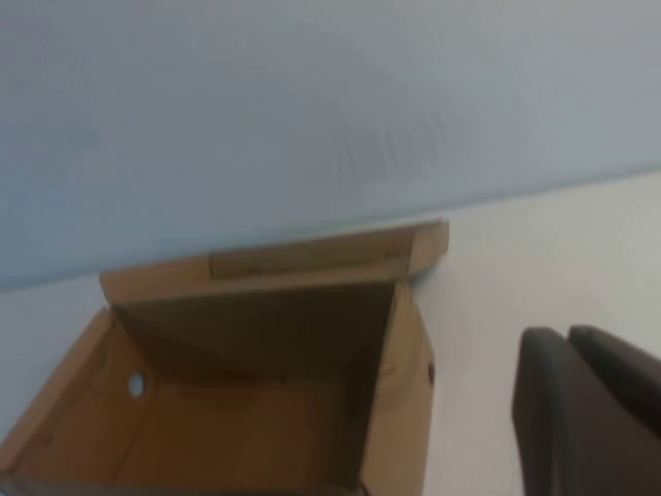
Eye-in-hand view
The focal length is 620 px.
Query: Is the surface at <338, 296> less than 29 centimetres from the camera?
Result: no
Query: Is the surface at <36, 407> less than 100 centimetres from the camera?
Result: yes
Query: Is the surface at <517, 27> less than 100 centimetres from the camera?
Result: yes
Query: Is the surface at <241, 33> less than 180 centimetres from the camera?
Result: yes
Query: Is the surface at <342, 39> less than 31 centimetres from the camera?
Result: no
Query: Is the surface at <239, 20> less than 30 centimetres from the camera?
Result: no
